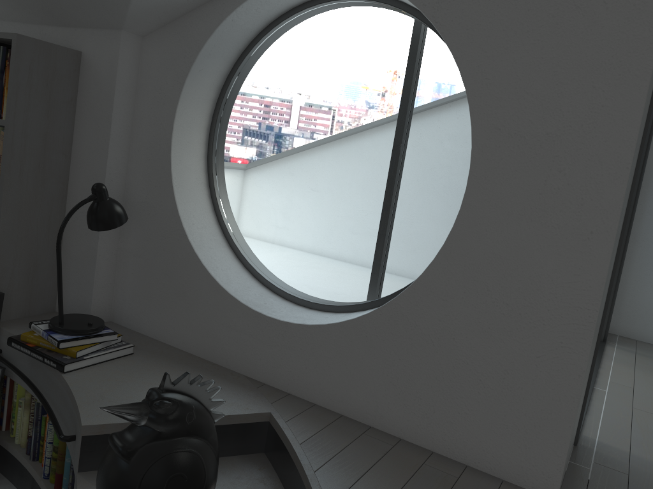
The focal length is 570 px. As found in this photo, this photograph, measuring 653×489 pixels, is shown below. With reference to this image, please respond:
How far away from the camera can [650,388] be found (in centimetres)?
330

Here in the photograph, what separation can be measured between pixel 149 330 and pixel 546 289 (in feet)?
6.28

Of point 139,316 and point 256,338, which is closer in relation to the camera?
point 256,338

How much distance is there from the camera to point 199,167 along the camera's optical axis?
293 cm

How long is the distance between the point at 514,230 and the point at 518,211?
0.07m

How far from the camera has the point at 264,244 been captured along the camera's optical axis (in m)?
22.7

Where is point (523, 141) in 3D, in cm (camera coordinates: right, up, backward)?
(68, 30, -194)

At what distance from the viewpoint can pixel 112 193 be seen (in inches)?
112

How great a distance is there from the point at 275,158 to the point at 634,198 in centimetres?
1944

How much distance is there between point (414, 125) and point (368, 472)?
1506 inches

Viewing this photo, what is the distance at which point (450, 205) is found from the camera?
38739 mm

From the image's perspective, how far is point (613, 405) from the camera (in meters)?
2.93

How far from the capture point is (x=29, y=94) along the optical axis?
2.65m

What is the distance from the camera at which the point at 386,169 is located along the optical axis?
22.5m

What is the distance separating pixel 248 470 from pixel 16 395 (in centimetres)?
130

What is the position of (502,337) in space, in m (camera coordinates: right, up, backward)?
(0.62, -0.39, -2.00)

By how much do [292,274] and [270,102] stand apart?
14.3 metres

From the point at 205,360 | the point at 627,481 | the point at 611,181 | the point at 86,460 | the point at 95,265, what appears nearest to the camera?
the point at 611,181

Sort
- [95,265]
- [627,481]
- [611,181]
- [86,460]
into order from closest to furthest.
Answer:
[611,181] < [86,460] < [627,481] < [95,265]

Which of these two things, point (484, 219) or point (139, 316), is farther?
point (139, 316)

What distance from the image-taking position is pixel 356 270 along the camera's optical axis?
879 inches

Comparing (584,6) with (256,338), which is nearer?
(584,6)

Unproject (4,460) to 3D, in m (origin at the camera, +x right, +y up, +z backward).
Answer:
(-1.52, -1.10, -2.67)
